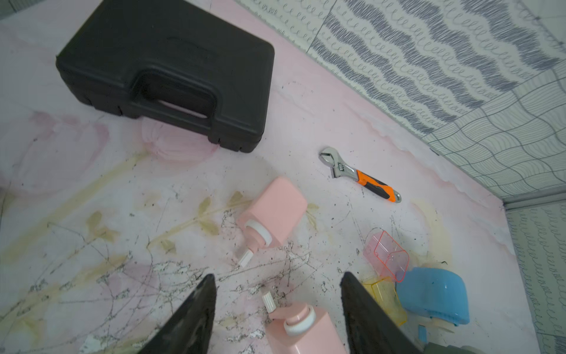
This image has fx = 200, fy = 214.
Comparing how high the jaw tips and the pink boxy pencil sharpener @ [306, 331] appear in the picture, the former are higher.
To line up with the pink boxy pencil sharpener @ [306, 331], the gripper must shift right.
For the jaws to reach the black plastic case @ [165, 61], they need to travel 5.6 in left, 3.6 in up and 8.6 in forward.
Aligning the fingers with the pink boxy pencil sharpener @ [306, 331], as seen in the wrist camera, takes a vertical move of 5.1 in down.
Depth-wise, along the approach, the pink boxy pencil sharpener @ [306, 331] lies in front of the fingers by 1.8 in.
